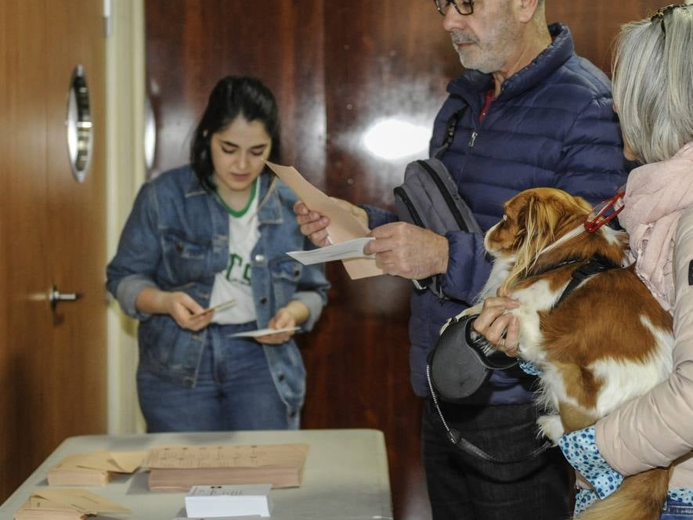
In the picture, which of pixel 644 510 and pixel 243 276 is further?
pixel 243 276

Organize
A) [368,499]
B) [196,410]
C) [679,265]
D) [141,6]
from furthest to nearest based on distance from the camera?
[141,6]
[196,410]
[368,499]
[679,265]

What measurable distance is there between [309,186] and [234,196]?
0.95 metres

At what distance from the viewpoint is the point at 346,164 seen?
154 inches

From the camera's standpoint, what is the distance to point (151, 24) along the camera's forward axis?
3.88 meters

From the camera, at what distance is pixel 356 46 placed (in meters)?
3.87

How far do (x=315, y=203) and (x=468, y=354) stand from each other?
2.23ft

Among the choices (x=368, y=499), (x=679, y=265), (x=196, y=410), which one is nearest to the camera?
(x=679, y=265)

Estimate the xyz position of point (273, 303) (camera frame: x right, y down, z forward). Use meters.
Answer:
(-0.21, 0.13, 3.10)

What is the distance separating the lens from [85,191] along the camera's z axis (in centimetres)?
362

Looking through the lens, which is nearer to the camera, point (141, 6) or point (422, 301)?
point (422, 301)

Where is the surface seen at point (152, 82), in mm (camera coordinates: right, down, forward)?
(-718, -657, 3898)

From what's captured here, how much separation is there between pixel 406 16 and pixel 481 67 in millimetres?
1553

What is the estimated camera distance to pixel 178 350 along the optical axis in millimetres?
3005

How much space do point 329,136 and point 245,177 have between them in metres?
0.86

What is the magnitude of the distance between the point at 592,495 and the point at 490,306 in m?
0.34

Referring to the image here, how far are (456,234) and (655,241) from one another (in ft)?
2.19

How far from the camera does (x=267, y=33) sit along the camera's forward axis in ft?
12.7

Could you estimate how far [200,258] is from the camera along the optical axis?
122 inches

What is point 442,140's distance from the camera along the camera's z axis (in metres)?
2.54

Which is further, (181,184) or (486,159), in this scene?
(181,184)

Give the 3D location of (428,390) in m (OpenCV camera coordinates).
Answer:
(0.19, 0.30, 2.39)

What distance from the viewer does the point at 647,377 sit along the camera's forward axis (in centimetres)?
153
